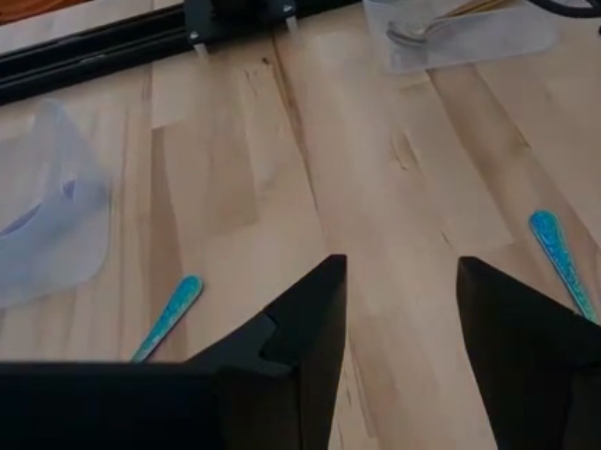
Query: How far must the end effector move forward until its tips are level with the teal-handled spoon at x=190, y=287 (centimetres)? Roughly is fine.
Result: approx. 20 cm
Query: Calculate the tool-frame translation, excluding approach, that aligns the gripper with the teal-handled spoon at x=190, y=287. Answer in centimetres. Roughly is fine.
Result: left: 15 cm, then down: 12 cm
